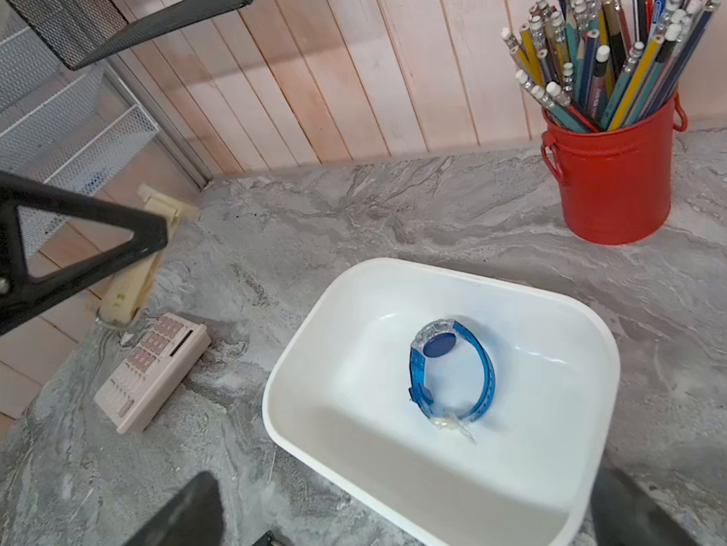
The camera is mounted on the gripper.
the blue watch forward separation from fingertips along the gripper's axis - 0.232 m
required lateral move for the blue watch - Right
